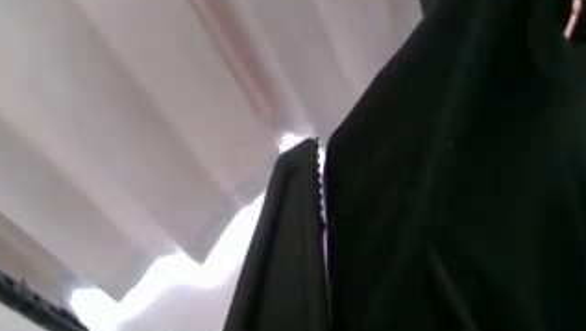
Operator: what depth is the surface at (228,245) at
Measure in feet. Answer in a sentence.
Robot: As far as I can tell, the surface at (228,245) is 4.7 feet from the camera.
Operator: depth of the surface at (298,30)
Measure in feet. Answer in a sentence.
Robot: Measured from the camera, the surface at (298,30) is 4.1 feet away.
Operator: How far does the surface at (143,141) lie from the point of view of this shot? Measure in feet. Answer in a sentence.
Robot: The surface at (143,141) has a depth from the camera of 3.9 feet.
Operator: The surface at (244,174) or the surface at (128,93), which one's closer? Answer in a sentence.
Robot: Between the surface at (128,93) and the surface at (244,174), the one that comes first in depth is the surface at (128,93).
